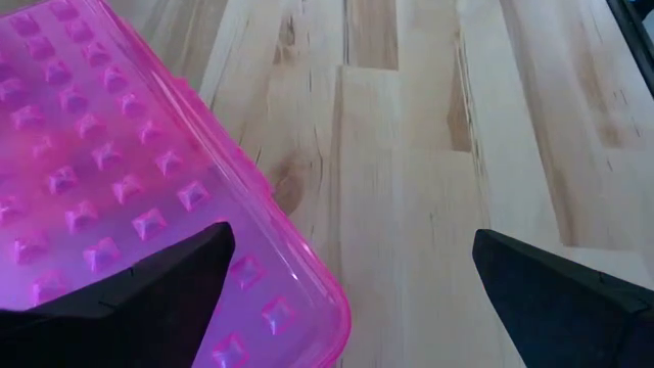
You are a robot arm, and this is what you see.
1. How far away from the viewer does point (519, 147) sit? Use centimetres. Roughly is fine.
19 centimetres
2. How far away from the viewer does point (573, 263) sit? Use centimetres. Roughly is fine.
8 centimetres
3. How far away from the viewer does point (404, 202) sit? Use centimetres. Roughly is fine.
17 centimetres
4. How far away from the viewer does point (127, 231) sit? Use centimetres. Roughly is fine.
12 centimetres
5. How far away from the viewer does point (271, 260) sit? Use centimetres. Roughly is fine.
12 centimetres
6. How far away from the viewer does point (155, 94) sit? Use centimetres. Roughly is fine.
14 centimetres
